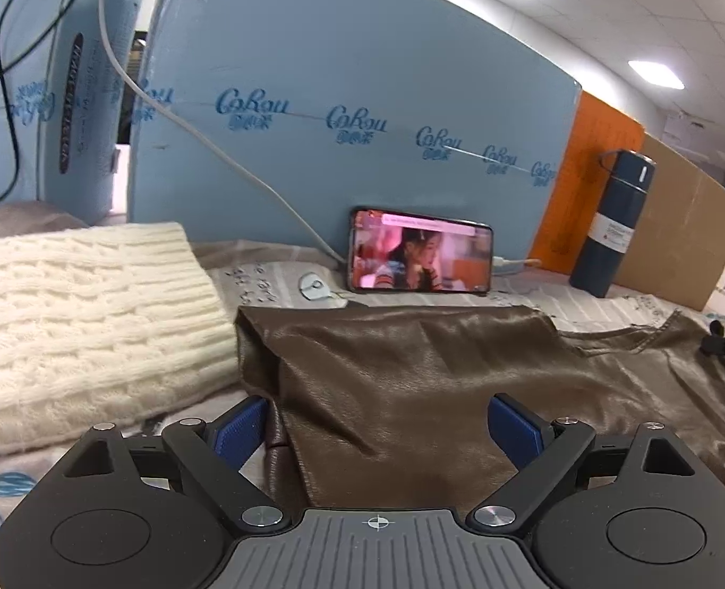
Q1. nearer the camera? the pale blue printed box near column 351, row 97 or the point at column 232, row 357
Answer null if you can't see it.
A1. The point at column 232, row 357.

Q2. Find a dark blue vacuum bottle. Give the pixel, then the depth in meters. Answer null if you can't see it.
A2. column 614, row 225, 0.451 meters

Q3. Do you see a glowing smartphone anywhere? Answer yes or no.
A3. Yes.

